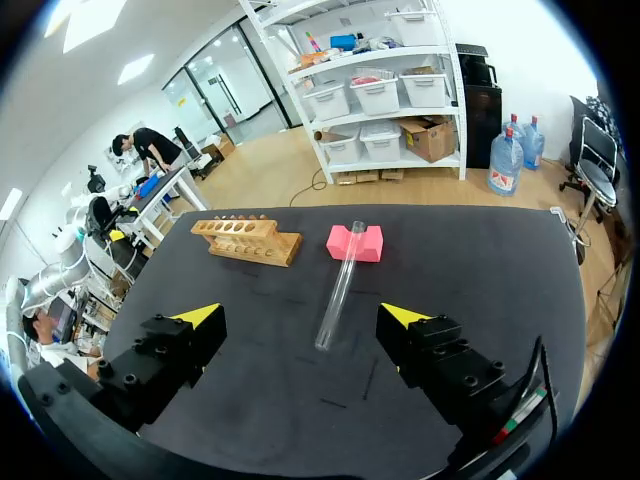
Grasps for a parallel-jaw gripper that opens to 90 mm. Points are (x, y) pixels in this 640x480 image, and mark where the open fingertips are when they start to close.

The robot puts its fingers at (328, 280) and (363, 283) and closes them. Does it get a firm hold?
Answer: Yes

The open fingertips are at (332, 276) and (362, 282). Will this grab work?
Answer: Yes

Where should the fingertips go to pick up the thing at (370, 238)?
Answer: [[327, 256], [381, 263]]

